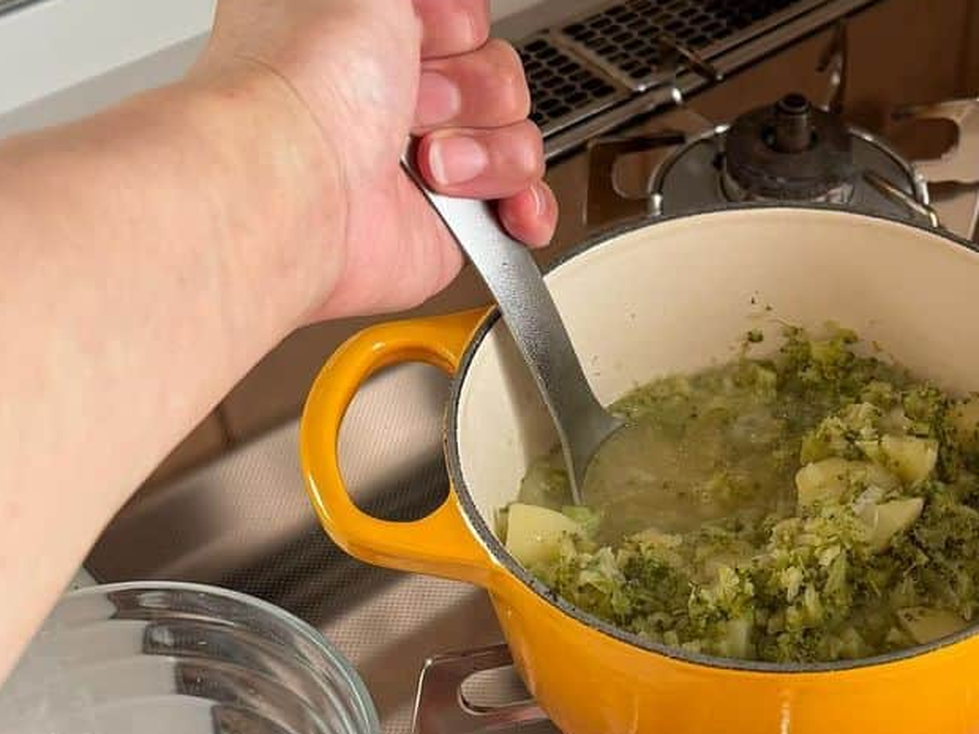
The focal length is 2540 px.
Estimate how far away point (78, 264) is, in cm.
59.4
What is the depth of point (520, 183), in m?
0.739
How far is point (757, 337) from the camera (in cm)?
77.9
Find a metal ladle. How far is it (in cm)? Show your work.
Location: (531, 324)
Opposite edges: (414, 147), (599, 450)
Apparent span = √((599 - 414)² + (450 - 147)²) = 355 px
True span ≈ 9.9 cm
Depth = focal length · true span / apparent span = 2540 · 9.9 / 355 = 70.8 cm
